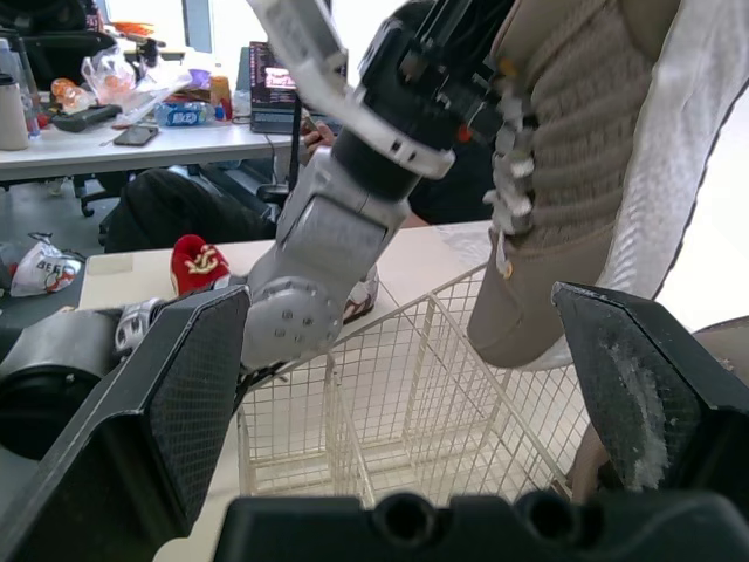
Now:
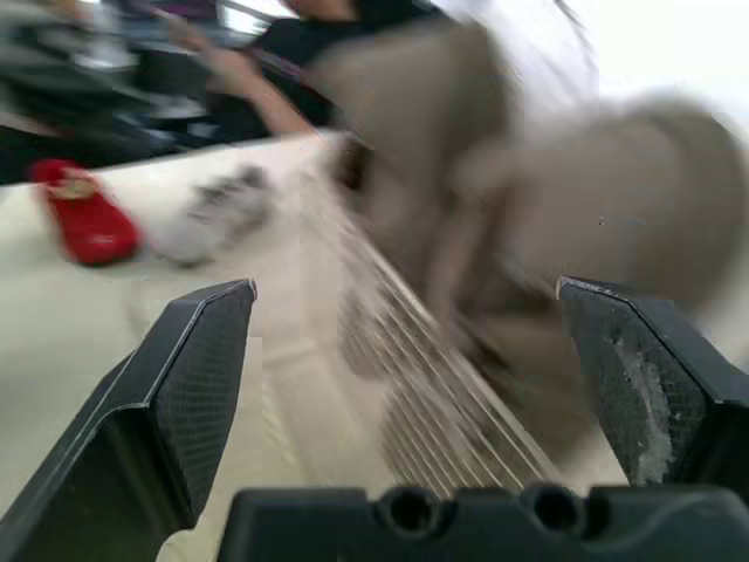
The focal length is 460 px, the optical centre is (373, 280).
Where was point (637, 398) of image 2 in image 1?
on the gripper
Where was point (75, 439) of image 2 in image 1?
on the gripper
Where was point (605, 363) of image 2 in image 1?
on the gripper
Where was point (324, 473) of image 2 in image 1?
out of view
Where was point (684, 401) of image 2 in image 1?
on the gripper
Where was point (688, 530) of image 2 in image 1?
on the gripper
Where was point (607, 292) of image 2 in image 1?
on the gripper
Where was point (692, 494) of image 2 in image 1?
on the gripper
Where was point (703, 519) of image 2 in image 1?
on the gripper
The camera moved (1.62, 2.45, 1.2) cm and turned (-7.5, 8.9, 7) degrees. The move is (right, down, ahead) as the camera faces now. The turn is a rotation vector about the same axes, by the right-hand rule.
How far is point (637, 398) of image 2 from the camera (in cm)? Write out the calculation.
In image 1: it moves with the camera, so can't triangulate
Estimated depth: about 7.4 cm
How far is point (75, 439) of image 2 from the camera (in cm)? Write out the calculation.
In image 1: it moves with the camera, so can't triangulate
Estimated depth: about 5.6 cm
